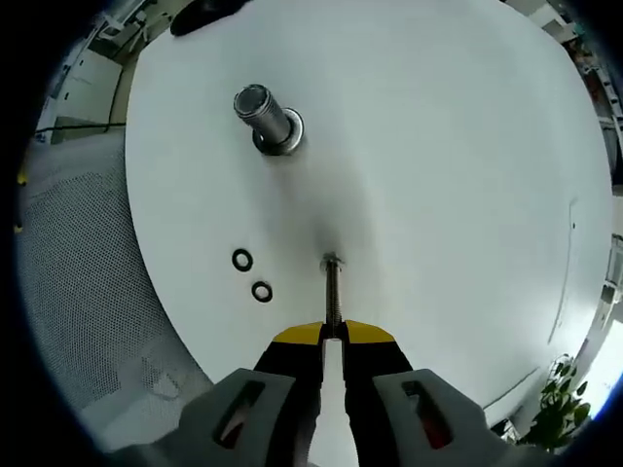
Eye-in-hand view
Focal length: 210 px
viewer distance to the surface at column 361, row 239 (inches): 6
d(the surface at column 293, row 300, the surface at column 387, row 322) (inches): 3
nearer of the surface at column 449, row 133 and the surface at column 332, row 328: surface at column 332, row 328
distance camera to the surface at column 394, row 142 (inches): 6
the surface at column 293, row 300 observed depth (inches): 6
